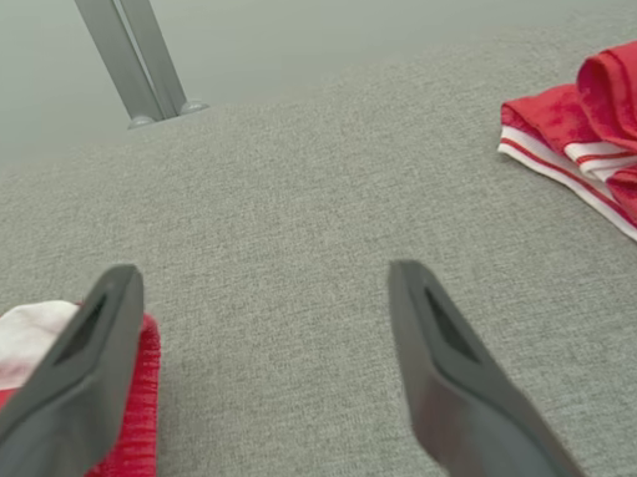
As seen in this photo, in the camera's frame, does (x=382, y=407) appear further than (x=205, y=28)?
No

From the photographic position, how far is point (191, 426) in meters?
0.22

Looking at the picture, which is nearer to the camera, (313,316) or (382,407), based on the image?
(382,407)

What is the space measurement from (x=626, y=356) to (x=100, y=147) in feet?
1.13

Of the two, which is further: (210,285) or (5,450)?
(210,285)

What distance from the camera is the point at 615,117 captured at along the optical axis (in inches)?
10.37

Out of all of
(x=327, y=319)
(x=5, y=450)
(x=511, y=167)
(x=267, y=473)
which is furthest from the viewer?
(x=511, y=167)

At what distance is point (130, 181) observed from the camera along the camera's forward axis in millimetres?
361

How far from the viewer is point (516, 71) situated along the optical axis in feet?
1.21

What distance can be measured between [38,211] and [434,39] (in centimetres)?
50.6

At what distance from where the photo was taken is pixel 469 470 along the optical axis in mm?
79

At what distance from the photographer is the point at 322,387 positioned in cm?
22.5

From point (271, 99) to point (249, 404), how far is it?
0.26 m

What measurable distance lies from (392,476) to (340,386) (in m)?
0.04

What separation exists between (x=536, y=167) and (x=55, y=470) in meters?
0.26

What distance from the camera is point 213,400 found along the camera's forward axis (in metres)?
0.23

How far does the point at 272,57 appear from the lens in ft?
2.32

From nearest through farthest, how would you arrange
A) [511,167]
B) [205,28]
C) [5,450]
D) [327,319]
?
1. [5,450]
2. [327,319]
3. [511,167]
4. [205,28]

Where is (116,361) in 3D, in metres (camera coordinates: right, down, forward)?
(-0.030, 0.018, 0.089)

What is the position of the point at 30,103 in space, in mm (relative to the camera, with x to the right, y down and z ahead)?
(-345, -162, 701)

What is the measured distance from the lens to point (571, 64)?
14.27 inches

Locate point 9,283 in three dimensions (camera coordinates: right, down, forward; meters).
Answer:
(-0.160, 0.023, 0.302)

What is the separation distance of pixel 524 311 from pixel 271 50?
540mm
